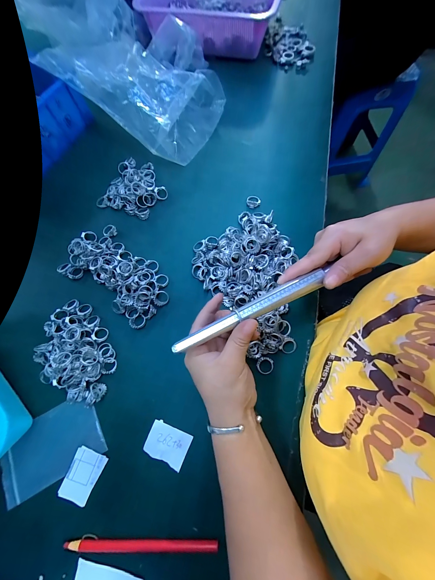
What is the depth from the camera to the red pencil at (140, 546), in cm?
23.9
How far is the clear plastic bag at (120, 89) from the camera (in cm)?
41.2
